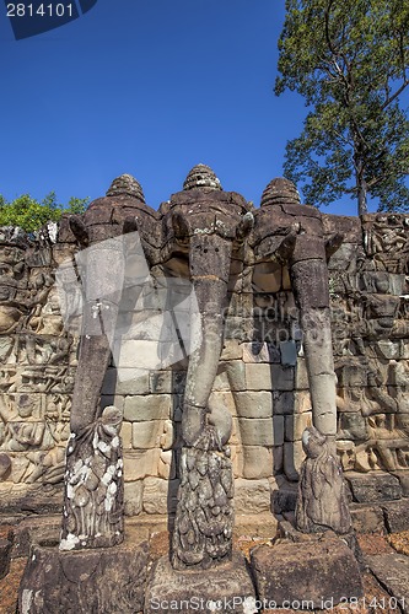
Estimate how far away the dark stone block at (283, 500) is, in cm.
465.2
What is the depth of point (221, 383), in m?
5.145
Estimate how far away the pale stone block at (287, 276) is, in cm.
530.1
